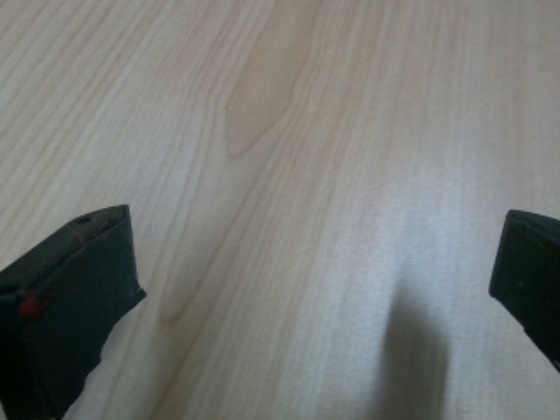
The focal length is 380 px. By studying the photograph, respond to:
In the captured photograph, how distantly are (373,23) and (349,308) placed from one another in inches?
5.08

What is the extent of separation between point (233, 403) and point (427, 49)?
0.158 meters

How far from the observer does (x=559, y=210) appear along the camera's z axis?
0.441 ft

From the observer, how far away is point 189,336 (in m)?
0.107

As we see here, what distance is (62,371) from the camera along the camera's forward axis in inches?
2.57

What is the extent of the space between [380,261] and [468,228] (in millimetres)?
34

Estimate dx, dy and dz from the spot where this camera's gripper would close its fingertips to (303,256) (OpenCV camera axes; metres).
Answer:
(-0.002, 0.007, 0.006)

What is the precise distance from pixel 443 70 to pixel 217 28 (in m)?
0.098

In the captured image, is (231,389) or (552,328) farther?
(231,389)

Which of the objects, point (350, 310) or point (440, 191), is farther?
point (440, 191)

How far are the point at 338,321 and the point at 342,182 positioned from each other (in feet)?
0.155

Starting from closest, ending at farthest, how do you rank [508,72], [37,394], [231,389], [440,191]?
[37,394]
[231,389]
[440,191]
[508,72]

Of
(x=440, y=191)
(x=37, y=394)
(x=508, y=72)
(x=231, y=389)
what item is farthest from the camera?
(x=508, y=72)

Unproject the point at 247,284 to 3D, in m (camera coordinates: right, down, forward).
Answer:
(-0.010, 0.022, 0.115)

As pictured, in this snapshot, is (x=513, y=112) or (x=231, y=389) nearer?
(x=231, y=389)

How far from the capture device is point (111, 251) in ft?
0.259

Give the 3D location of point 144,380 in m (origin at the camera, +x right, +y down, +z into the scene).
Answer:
(-0.037, 0.046, 0.102)

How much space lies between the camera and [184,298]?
0.367 ft

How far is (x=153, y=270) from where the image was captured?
115mm

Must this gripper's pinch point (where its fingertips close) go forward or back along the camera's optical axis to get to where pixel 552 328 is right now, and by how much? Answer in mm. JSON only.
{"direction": "back", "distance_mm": 39}

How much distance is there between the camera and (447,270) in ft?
0.398

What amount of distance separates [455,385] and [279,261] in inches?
2.41

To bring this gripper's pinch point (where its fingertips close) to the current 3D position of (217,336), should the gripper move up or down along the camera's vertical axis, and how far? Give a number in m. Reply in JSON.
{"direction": "down", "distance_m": 0.028}

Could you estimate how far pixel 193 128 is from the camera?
0.139 meters

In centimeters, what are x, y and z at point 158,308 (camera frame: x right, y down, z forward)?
(-3.5, 2.9, 11.0)

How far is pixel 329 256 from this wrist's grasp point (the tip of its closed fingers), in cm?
1.2

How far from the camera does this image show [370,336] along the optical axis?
11.1cm
